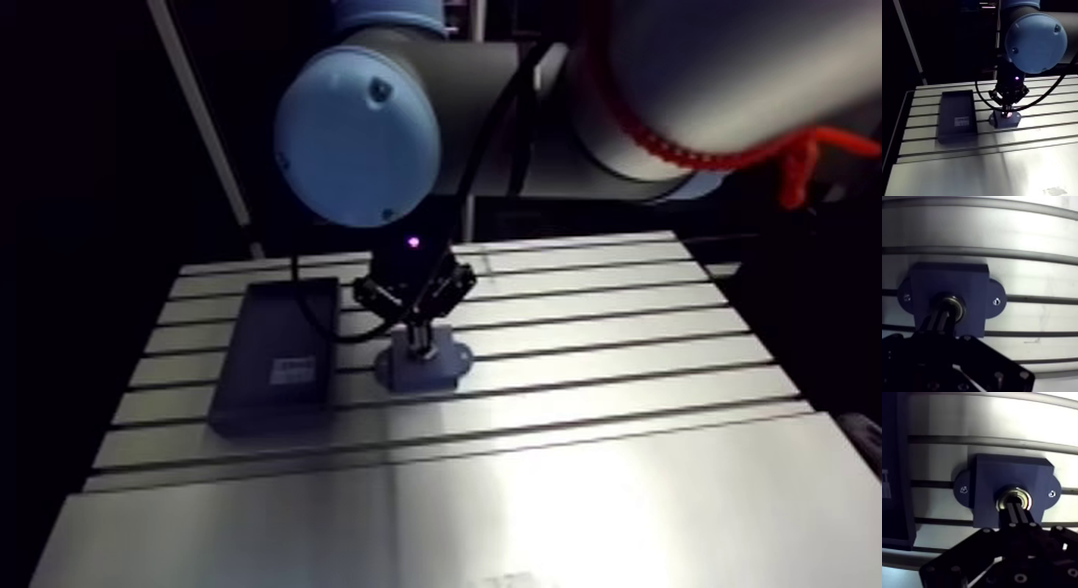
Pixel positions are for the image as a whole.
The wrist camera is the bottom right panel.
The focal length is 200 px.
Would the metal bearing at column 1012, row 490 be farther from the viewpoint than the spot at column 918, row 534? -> Nope
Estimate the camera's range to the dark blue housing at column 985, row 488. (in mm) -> 190 millimeters
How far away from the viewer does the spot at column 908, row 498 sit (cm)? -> 21.1 centimeters
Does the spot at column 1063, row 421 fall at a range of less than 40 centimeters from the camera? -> Yep
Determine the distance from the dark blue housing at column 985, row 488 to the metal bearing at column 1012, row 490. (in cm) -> 2.6 centimeters
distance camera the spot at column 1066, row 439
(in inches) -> 7.6 inches
